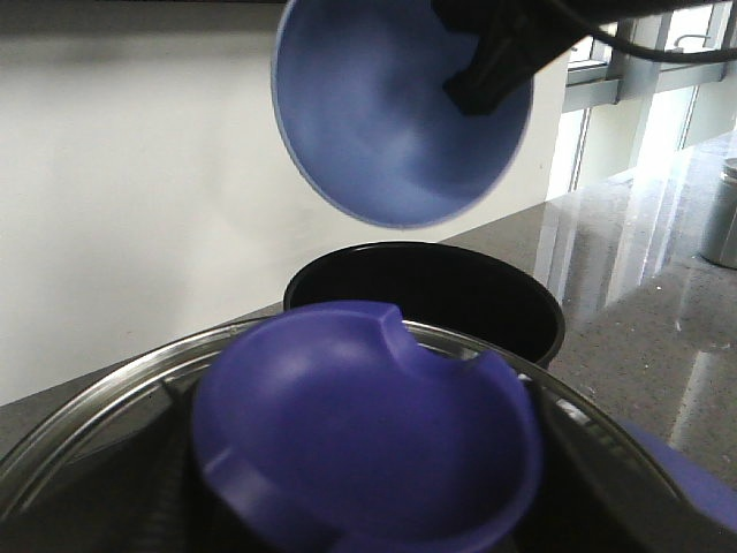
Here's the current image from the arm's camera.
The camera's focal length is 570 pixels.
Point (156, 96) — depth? Roughly 450 mm.
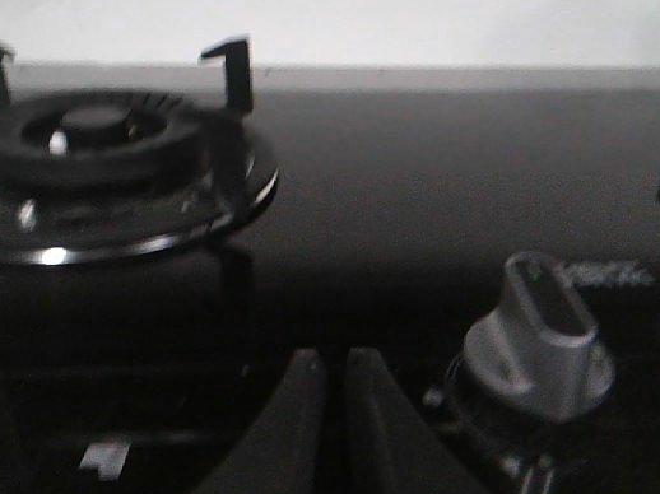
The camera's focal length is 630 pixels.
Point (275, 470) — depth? Roughly 87 mm.
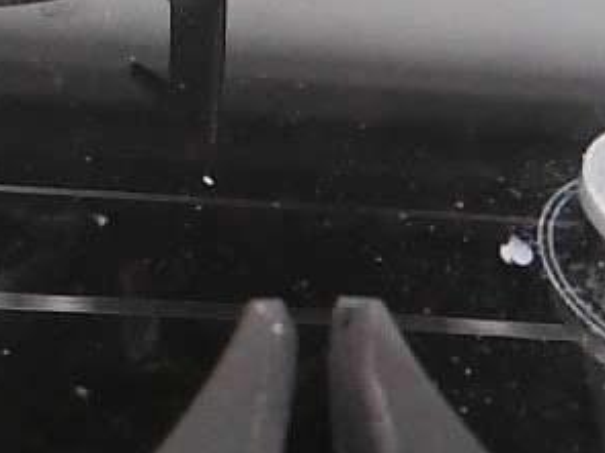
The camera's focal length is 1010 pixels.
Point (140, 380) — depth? Roughly 170 mm.
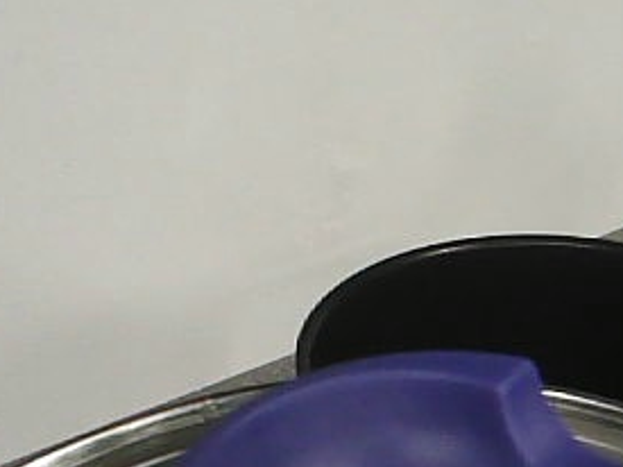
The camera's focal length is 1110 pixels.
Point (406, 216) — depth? Roughly 635 mm.
